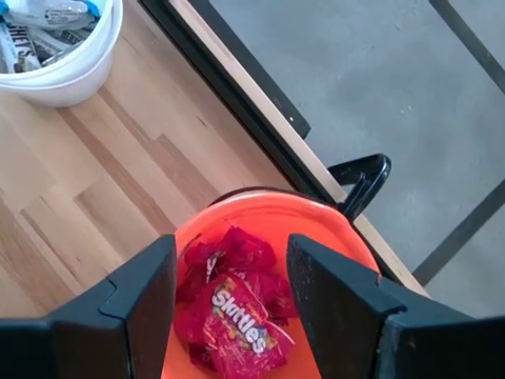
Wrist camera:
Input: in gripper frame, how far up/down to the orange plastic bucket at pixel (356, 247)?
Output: down by 0.066 meters
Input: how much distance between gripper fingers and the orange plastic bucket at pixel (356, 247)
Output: 0.162 meters
